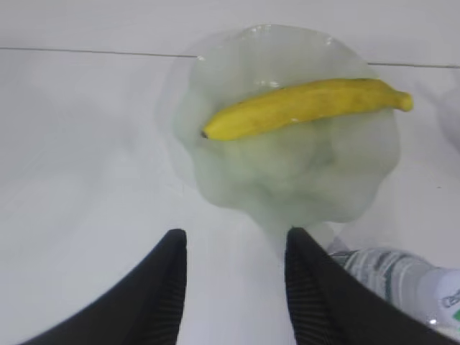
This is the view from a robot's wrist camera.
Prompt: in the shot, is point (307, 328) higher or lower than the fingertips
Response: lower

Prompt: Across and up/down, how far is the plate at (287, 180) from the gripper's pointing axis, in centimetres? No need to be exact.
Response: 6 centimetres right and 8 centimetres down

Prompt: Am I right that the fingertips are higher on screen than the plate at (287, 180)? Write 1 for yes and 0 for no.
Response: 0

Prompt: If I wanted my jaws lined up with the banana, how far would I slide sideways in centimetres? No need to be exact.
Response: 7 centimetres right

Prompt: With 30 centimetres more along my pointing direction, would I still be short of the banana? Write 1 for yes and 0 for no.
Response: 0

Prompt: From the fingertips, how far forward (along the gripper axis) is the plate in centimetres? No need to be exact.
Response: 24 centimetres

